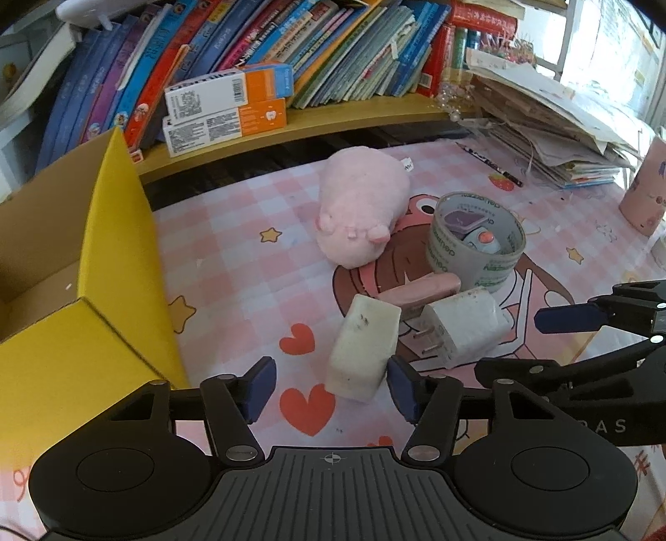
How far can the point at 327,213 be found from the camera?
214 mm

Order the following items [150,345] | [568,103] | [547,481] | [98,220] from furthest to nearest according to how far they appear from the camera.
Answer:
[568,103]
[150,345]
[98,220]
[547,481]

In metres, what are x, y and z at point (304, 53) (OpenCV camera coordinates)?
(-0.039, -0.313, 0.331)

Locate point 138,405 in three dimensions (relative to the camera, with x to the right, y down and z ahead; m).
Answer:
(-0.061, 0.037, 0.078)

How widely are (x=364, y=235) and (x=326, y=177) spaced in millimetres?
61

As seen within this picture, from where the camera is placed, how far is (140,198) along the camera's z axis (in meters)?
0.234

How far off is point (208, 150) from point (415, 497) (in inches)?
14.23

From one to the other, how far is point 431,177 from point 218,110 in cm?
26.0

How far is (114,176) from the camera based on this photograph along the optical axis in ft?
0.531

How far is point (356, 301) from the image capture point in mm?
185

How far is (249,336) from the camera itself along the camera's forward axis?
0.693 feet

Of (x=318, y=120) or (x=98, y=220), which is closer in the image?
(x=98, y=220)

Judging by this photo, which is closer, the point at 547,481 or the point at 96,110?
the point at 547,481

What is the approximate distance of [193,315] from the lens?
0.725 ft

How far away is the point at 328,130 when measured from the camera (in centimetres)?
36.1

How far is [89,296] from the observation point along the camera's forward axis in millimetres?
86

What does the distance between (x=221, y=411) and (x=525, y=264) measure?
29.0 centimetres

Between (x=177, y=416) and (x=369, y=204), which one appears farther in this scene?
(x=369, y=204)

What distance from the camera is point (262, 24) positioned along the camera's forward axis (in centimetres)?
26.7

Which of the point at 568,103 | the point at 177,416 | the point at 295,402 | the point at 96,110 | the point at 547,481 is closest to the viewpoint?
the point at 547,481

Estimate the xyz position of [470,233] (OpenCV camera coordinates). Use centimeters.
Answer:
(10.8, -4.3, 22.7)

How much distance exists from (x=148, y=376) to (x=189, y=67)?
13.77 inches

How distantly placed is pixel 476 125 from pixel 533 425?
0.477 m
